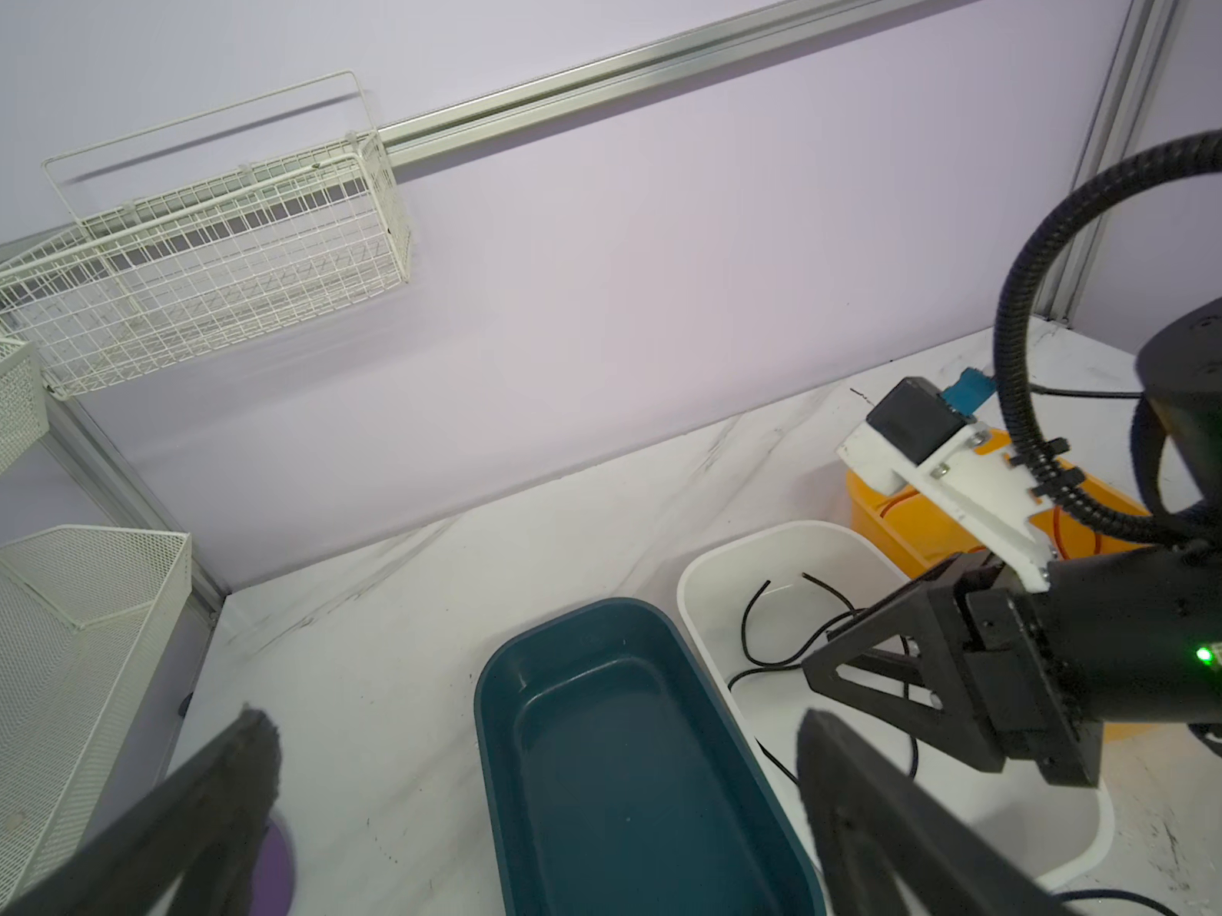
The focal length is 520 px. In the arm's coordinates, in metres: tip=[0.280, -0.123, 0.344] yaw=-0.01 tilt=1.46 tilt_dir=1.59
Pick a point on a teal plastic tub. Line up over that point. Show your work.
Teal plastic tub: at (635, 811)
Going straight down, the gripper lands: below the picture
Offset right in the picture: about -0.004 m
Offset up in the picture: about 0.123 m
Picture right, in the arm's axes = (cos(yaw), sin(yaw)) = (cos(-0.01), sin(-0.01)) = (1.000, -0.010)
Picture up, in the arm's axes = (-sin(yaw), cos(yaw)) = (0.010, 1.000)
Move = offset right * picture right + offset up * picture up = -0.004 * (1.000, -0.010) + 0.123 * (0.010, 1.000) = (-0.003, 0.123) m
New position = tip + move = (0.280, -0.123) + (-0.003, 0.123) = (0.277, 0.000) m
Length of the move = sqrt((-0.003)^2 + 0.123^2) = 0.123 m
Already lined up (within 0.02 m)? 0.123 >= 0.02, so no
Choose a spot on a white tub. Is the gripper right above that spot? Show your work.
White tub: at (1050, 828)
Going straight down, the gripper lands: below the picture
Offset right in the picture: about 0.228 m
Offset up in the picture: about 0.081 m
Picture right, in the arm's axes = (cos(yaw), sin(yaw)) = (cos(-0.01), sin(-0.01)) = (1.000, -0.010)
Picture up, in the arm's axes = (-sin(yaw), cos(yaw)) = (0.010, 1.000)
Move = offset right * picture right + offset up * picture up = 0.228 * (1.000, -0.010) + 0.081 * (0.010, 1.000) = (0.229, 0.079) m
New position = tip + move = (0.280, -0.123) + (0.229, 0.079) = (0.509, -0.044) m
Length of the move = sqrt(0.229^2 + 0.079^2) = 0.242 m
Lined up (within 0.02 m)? 0.242 >= 0.02, so no
